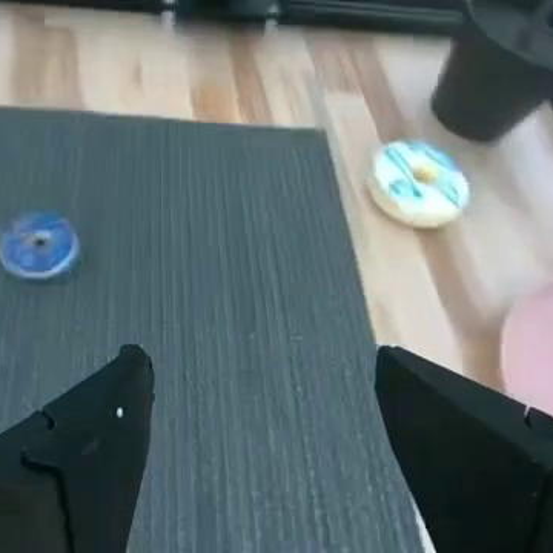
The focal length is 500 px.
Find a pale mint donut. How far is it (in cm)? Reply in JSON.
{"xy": [426, 205], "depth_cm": 39.0}
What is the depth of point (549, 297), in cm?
36.6
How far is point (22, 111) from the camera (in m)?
0.411
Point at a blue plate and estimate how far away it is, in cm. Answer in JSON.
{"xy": [37, 243], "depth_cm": 33.4}
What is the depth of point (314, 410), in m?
0.315
